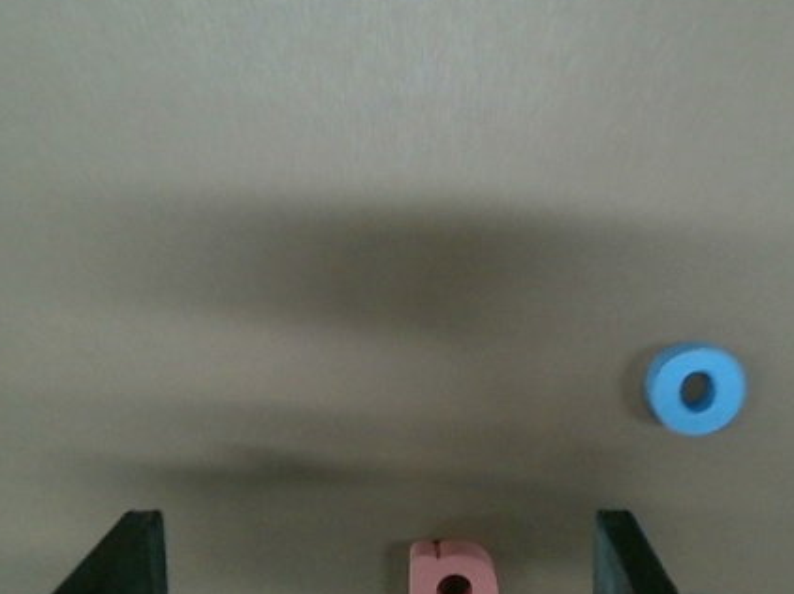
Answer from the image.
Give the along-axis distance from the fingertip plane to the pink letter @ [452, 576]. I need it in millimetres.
42 mm

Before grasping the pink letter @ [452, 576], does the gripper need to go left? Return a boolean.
false

